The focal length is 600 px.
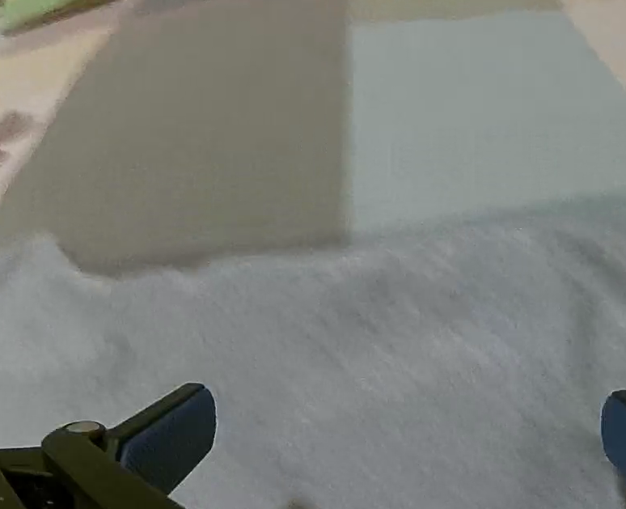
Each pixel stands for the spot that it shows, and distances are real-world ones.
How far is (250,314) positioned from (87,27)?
50.6cm

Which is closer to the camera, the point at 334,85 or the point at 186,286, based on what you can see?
the point at 186,286

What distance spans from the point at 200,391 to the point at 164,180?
8.81 inches

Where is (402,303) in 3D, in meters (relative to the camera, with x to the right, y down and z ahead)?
(0.031, 0.017, 0.205)

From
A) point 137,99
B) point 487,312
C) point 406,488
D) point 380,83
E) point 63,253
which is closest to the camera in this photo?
point 406,488

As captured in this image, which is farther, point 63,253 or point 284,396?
point 63,253

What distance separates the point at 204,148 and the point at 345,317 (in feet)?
0.588

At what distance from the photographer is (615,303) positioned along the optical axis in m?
0.171

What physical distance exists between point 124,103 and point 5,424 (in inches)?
10.61

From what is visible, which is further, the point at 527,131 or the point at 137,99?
the point at 137,99

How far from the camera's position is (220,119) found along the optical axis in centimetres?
36.9

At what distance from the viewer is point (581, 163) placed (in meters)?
0.273

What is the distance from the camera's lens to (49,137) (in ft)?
1.350

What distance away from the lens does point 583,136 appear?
288mm

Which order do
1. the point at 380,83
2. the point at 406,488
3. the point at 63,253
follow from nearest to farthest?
the point at 406,488, the point at 63,253, the point at 380,83

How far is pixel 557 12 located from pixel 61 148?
38.2 centimetres

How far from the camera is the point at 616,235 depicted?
7.32 inches

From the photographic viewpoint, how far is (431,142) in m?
0.307

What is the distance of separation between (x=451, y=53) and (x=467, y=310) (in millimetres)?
246

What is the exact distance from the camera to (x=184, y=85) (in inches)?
16.47

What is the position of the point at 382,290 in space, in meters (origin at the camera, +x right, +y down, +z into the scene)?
(0.024, 0.013, 0.210)

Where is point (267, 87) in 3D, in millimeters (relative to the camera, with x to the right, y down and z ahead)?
(-32, -109, 387)

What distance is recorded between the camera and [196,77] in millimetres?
424
